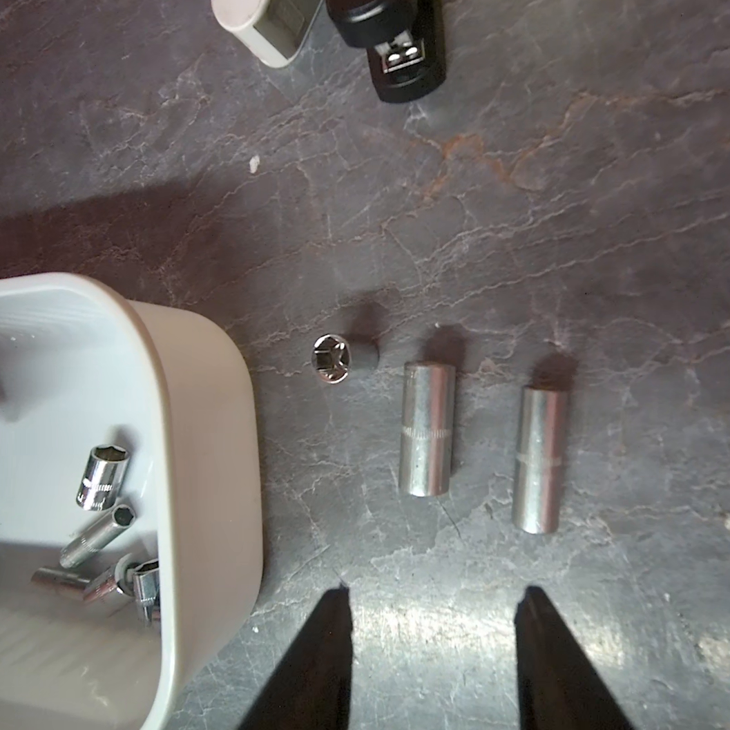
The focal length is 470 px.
(1) Which way do you tap the short socket at x=106, y=469, left or right in this view, to close the gap between it and the thin socket at x=428, y=380?
A: left B: right
Solution: B
(2) Would the centre of the photo get closer to the short socket at x=106, y=469 if the short socket at x=106, y=469 were nudged slightly leftward?
A: no B: yes
Solution: A
